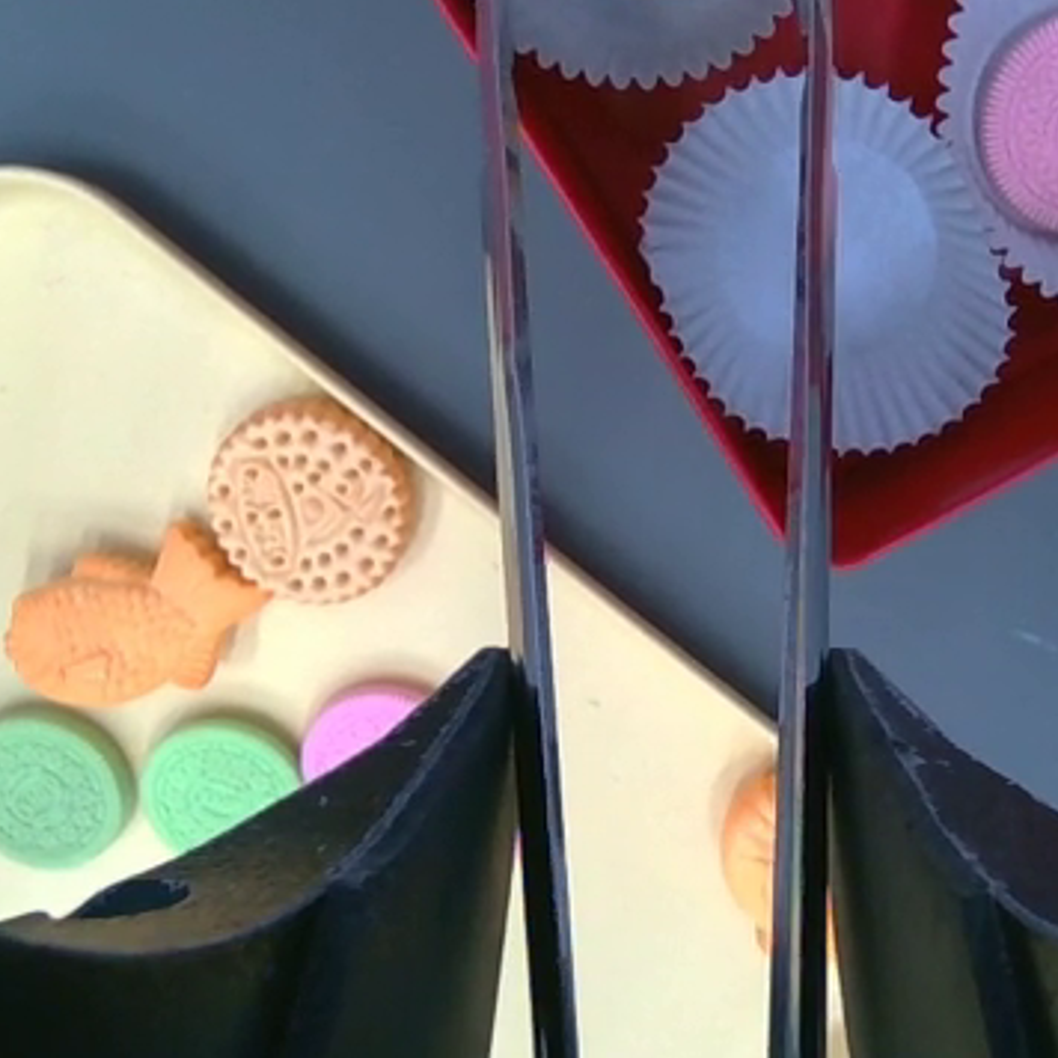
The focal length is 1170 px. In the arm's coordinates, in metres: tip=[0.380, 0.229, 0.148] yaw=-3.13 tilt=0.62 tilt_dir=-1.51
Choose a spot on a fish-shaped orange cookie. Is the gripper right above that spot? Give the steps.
Fish-shaped orange cookie: at (117, 631)
Spot straight below the gripper: (697, 461)
Error right in the picture ~ -0.136 m
Error up in the picture ~ -0.040 m
Picture right, in the arm's axes = (cos(yaw), sin(yaw)) = (cos(-3.13), sin(-3.13)) = (-1.000, -0.012)
Picture up, in the arm's axes = (-sin(yaw), cos(yaw)) = (0.012, -1.000)
Move = error right * picture right + error up * picture up = -0.136 * (-1.000, -0.012) + (-0.040) * (0.012, -1.000) = (0.136, 0.042) m
New position = tip + move = (0.380, 0.229) + (0.136, 0.042) = (0.516, 0.271) m
Length of the move = sqrt(0.136**2 + 0.042**2) = 0.142 m
Lined up (within 0.02 m)? 0.142 >= 0.02, so no
